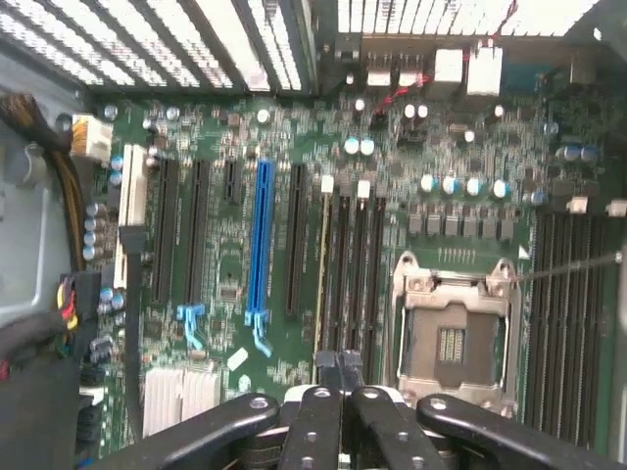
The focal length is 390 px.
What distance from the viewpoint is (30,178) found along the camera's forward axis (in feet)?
0.662

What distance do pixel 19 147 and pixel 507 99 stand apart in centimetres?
27.3

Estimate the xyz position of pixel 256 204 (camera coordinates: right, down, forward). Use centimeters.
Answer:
(-3.3, -2.1, 23.0)

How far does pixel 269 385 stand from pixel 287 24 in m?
0.194

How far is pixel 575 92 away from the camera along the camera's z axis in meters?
0.217

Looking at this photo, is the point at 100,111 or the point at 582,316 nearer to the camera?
the point at 582,316

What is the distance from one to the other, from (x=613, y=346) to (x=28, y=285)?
33.2 centimetres

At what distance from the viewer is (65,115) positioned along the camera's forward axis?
231 millimetres

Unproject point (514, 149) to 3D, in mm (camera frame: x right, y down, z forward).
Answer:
(119, -53, 225)

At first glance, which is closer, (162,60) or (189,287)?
(162,60)

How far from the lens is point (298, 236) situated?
0.752 feet

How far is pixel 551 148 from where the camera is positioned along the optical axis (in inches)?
8.81

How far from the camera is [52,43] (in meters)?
0.187

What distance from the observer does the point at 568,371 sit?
217mm

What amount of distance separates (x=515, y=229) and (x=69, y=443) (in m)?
0.282

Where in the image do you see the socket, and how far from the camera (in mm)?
[453,333], 223 mm

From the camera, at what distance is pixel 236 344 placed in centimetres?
23.7

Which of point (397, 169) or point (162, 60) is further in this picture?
point (397, 169)
